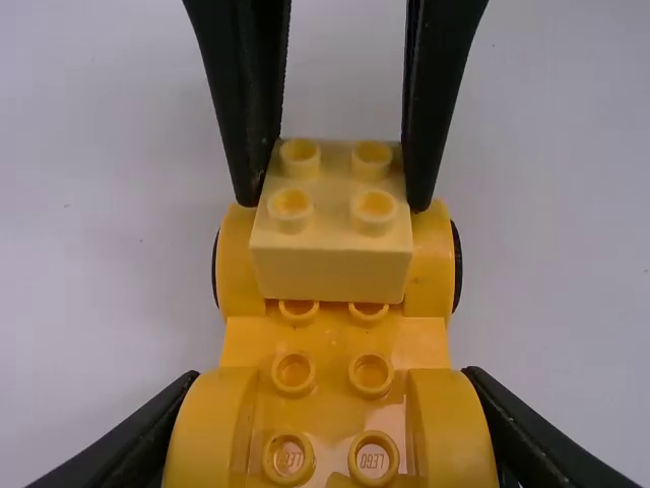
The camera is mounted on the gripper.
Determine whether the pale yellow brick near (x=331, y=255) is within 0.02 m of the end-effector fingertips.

No

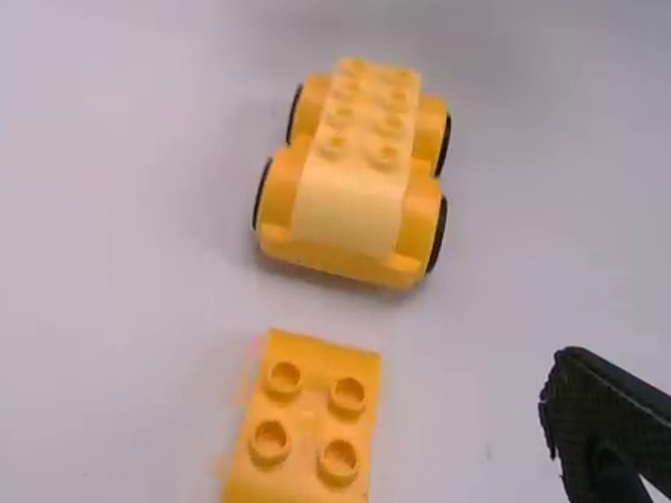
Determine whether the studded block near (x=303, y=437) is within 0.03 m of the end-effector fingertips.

No

